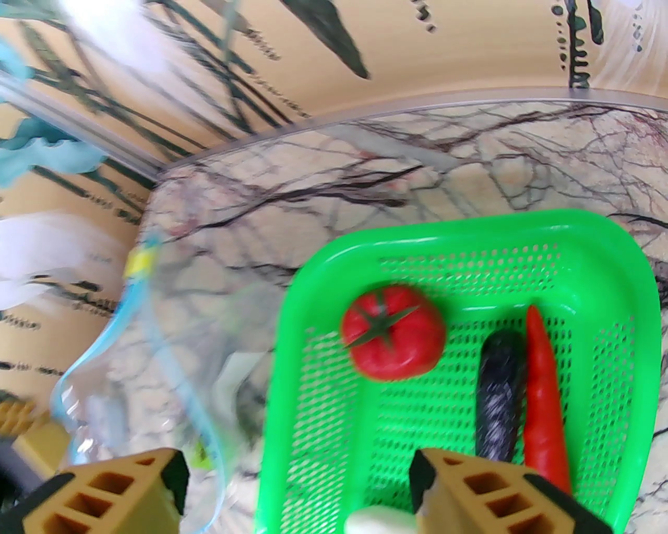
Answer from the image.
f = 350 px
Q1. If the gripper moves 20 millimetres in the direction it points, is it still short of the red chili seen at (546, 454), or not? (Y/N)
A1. Y

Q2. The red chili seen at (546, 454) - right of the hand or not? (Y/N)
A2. Y

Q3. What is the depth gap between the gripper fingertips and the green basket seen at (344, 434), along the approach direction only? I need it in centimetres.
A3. 12 centimetres

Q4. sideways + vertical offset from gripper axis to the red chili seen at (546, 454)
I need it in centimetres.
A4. Right: 17 centimetres; down: 11 centimetres

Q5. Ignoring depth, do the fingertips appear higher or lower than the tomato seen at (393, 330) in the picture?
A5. Lower

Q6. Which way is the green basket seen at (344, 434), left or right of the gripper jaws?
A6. Right

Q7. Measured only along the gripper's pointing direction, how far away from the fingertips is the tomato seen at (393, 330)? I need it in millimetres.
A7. 134 millimetres

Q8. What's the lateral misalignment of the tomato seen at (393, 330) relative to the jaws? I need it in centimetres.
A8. Right: 6 centimetres

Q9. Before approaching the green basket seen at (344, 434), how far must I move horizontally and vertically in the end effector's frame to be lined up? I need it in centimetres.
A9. Right: 4 centimetres; down: 17 centimetres

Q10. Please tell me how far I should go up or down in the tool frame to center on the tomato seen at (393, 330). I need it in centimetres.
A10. Down: 6 centimetres

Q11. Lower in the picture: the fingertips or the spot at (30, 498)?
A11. The spot at (30, 498)

